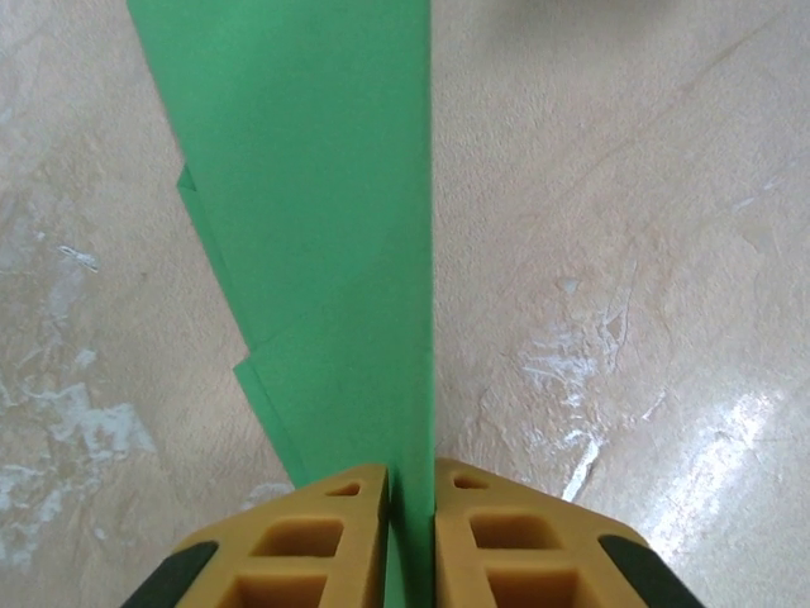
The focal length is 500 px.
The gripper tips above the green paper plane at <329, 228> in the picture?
No.
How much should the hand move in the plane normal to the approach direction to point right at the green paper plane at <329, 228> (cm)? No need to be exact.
2 centimetres left, 3 centimetres up.
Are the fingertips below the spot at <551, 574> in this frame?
No.
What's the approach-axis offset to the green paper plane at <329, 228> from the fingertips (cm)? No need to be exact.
Roughly 5 centimetres.
